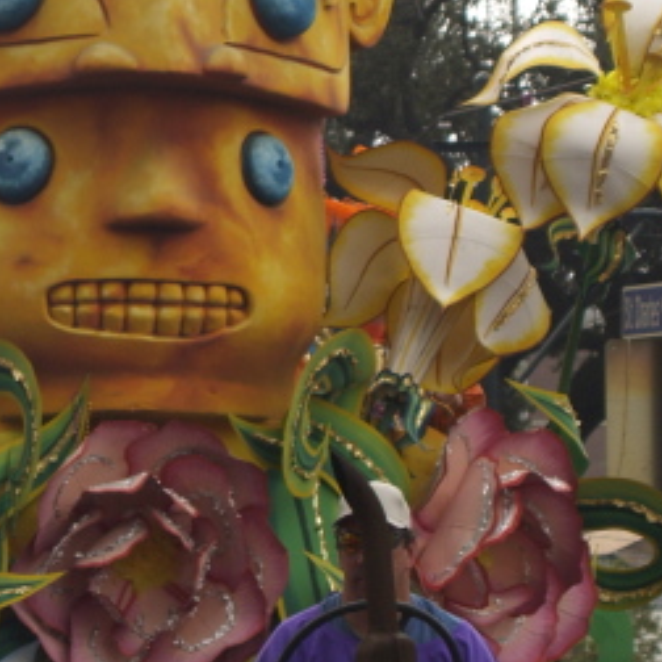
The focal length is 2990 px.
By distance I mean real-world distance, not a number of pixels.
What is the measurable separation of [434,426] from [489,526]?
897 mm

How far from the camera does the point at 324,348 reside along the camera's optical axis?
10.0m

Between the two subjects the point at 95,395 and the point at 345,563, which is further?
the point at 95,395

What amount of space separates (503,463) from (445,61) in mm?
17828

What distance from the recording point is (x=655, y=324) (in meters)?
12.1

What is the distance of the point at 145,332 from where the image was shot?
32.4 feet

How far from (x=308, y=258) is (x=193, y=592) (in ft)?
4.50

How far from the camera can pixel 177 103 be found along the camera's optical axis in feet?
32.5

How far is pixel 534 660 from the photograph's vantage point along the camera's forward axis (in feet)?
32.9

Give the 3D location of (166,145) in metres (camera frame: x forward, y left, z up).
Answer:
(9.84, 0.54, 0.61)

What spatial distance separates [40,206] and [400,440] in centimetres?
153

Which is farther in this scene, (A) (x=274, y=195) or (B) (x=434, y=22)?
(B) (x=434, y=22)

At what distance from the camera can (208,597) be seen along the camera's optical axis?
9617 mm

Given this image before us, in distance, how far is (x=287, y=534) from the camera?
32.8ft

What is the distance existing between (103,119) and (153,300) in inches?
24.4

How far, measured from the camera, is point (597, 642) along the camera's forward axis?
11.1 m

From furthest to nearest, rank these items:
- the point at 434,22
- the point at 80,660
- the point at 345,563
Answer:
the point at 434,22 → the point at 80,660 → the point at 345,563

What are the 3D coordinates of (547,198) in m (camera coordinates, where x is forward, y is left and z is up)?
(9.95, -0.71, 0.44)

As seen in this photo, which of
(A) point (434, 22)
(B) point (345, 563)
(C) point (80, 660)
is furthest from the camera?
(A) point (434, 22)

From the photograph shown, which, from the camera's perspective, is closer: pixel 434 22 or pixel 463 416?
pixel 463 416

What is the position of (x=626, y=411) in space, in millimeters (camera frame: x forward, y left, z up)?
(10323, -1009, -274)

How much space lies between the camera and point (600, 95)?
10123mm

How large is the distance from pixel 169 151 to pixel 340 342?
88cm
